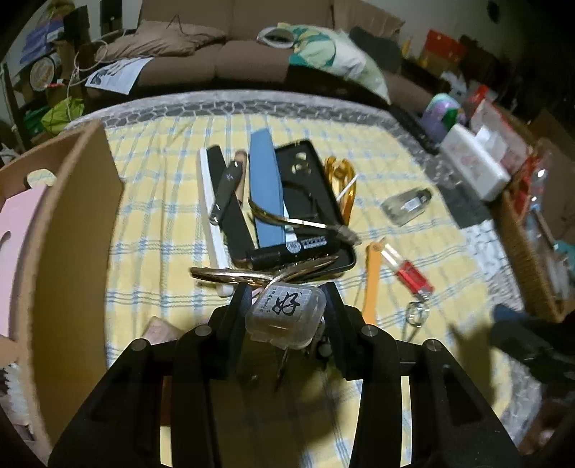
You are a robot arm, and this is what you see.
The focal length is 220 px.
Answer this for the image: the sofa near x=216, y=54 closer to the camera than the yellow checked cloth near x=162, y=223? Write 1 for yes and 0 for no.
0
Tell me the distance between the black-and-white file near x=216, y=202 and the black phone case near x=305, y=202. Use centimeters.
8.3cm.
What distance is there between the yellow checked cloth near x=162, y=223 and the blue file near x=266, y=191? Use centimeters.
10.3cm.
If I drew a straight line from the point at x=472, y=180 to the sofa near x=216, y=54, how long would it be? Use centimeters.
96.2cm.
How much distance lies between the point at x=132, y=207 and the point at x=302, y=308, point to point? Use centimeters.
19.4cm.
